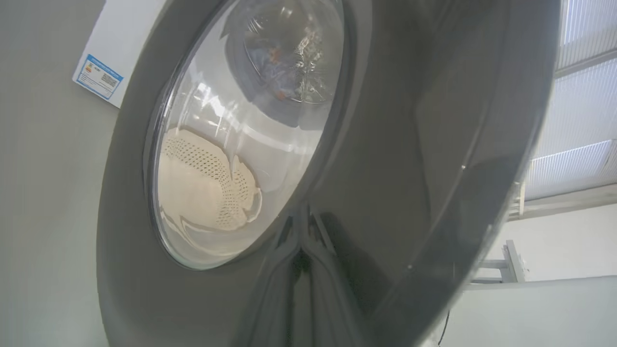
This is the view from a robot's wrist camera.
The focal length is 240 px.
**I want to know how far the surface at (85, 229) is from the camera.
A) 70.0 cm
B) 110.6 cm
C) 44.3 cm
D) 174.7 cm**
C

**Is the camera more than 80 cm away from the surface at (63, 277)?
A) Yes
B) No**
B

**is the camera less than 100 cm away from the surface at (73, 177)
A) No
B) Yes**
B

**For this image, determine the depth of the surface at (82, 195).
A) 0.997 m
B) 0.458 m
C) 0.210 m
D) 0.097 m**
B

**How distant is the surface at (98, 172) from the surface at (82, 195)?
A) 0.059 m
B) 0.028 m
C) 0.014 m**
A

